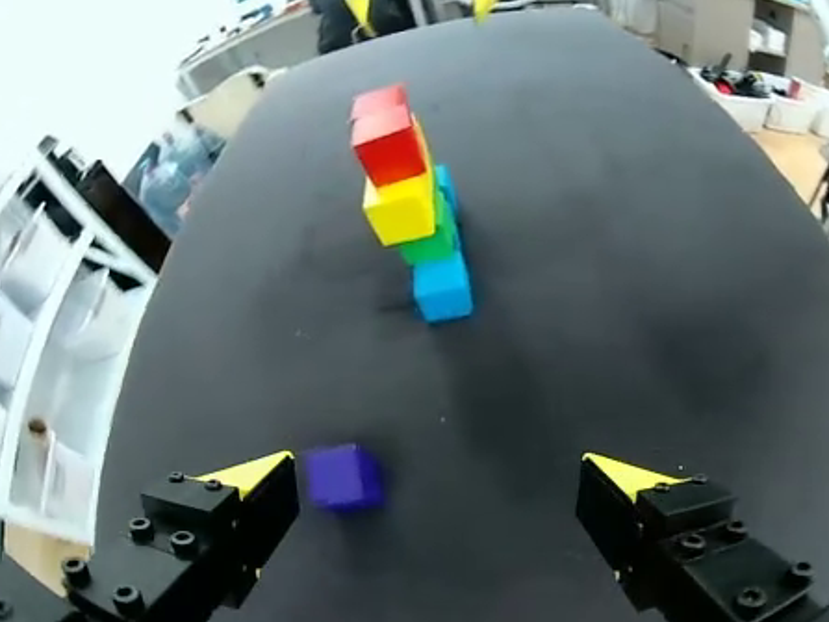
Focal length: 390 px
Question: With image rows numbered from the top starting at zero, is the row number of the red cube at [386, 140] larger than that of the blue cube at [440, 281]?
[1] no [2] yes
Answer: 1

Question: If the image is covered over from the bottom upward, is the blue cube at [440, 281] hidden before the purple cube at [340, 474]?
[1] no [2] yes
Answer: 1

